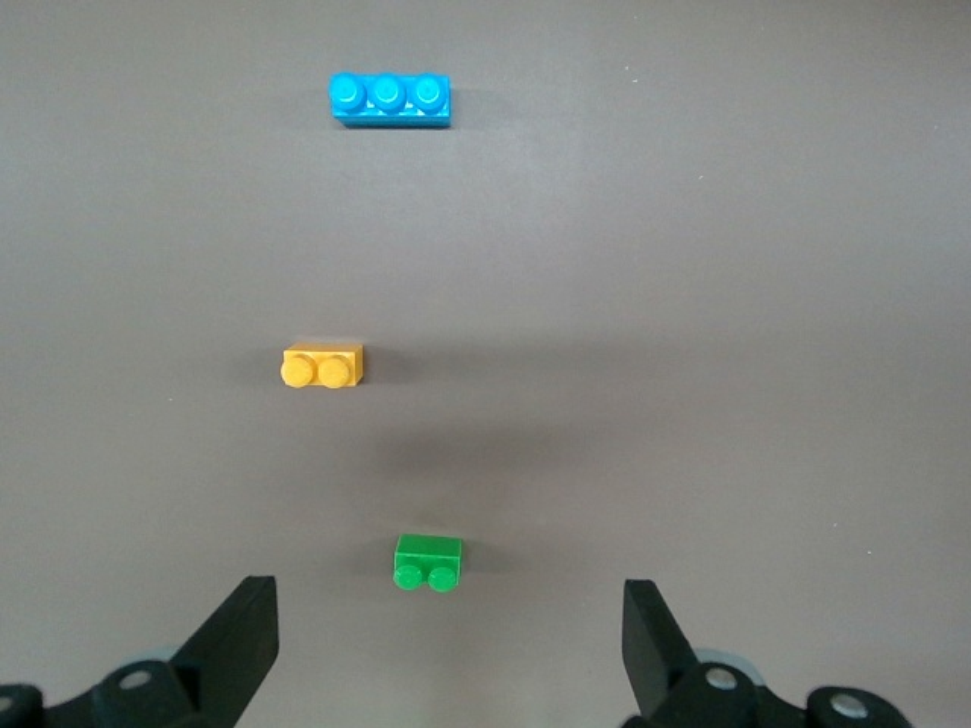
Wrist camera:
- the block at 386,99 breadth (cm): 4.1
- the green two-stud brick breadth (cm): 6.2
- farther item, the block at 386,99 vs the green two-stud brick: green two-stud brick
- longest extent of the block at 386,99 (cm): 9.3
